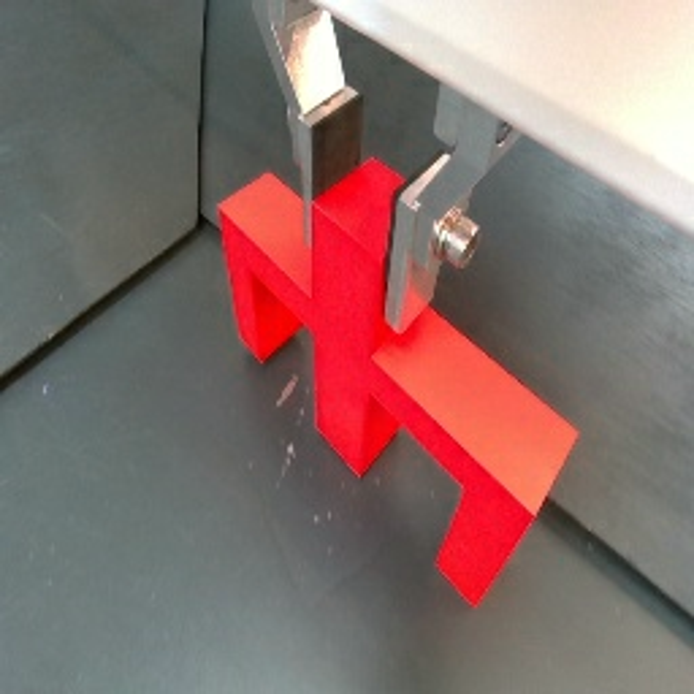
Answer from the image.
Please compare the point at (x=128, y=402) and the point at (x=565, y=326) and say which is nearer to the camera.
The point at (x=565, y=326) is in front.
Which is further off, the point at (x=275, y=185) or the point at (x=71, y=651)?
That's the point at (x=275, y=185).
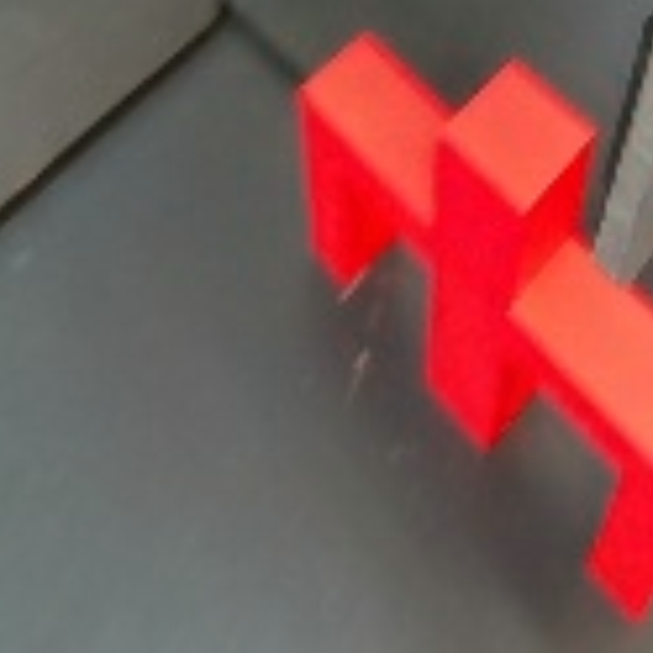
Please compare the point at (x=581, y=545) and the point at (x=492, y=297) and say which is nearer to the camera.
The point at (x=492, y=297) is in front.
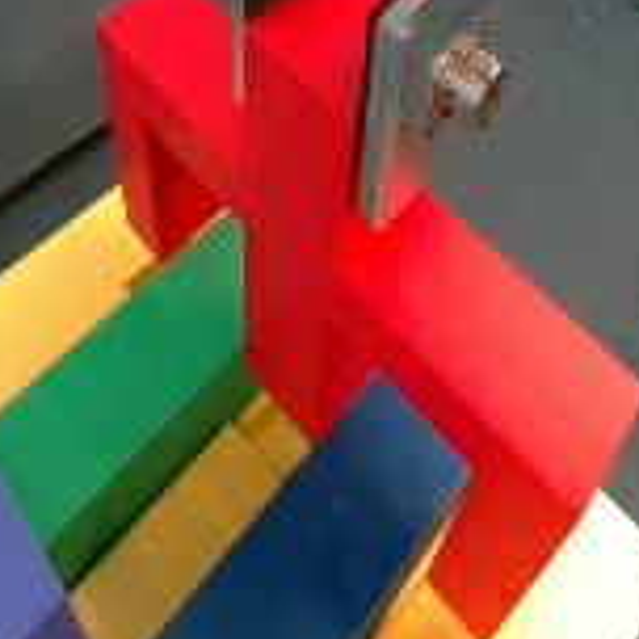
Please compare the point at (x=216, y=308) and the point at (x=552, y=472) and say which is nearer to the camera.
The point at (x=552, y=472) is in front.
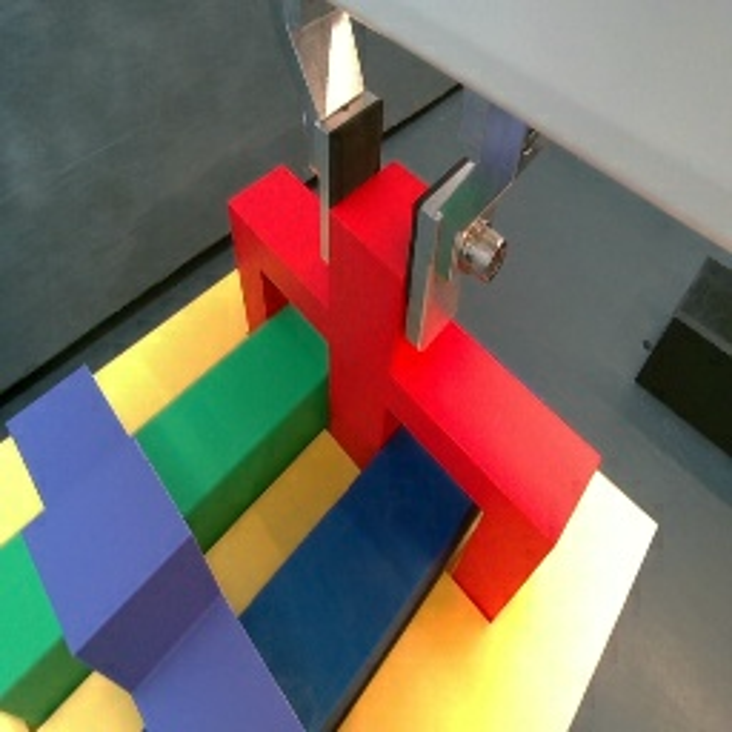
Please compare the point at (x=564, y=604) and the point at (x=664, y=364) and say which is nearer to the camera.
The point at (x=564, y=604) is in front.
